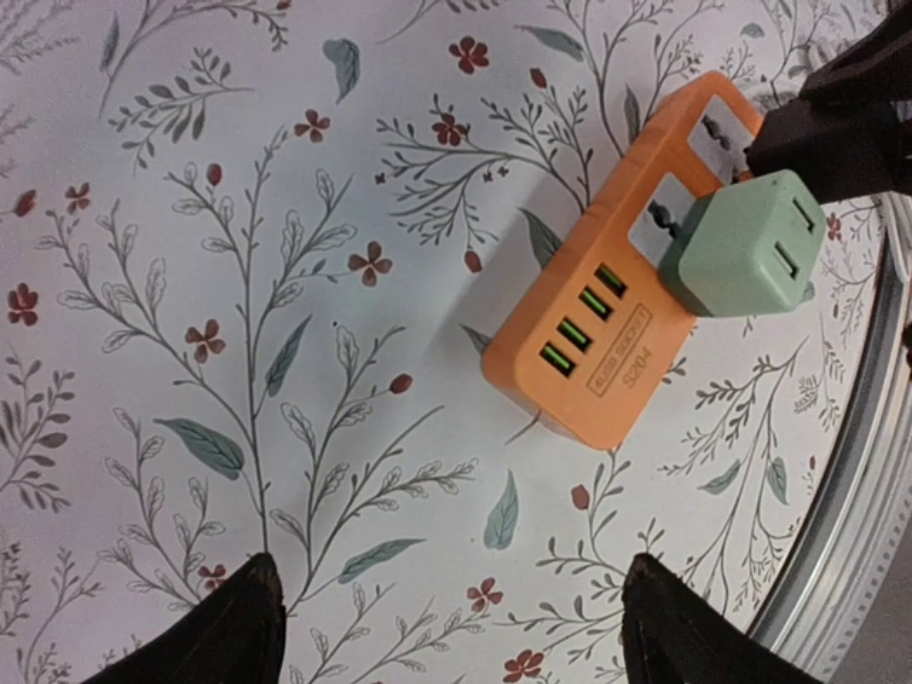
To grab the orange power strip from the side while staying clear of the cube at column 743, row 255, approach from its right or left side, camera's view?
left
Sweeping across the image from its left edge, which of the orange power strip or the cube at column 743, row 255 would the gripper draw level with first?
the orange power strip
